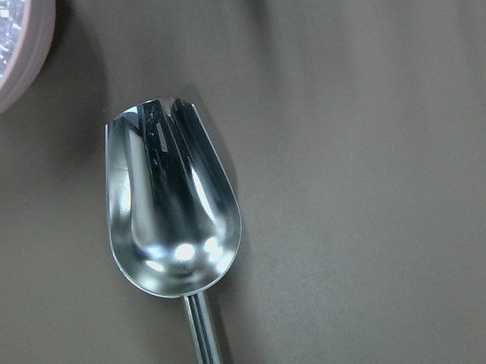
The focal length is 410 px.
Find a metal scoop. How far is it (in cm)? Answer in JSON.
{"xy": [174, 217], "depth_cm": 31.0}
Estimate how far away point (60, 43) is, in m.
0.326
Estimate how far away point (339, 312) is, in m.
0.340
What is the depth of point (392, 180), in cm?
32.9
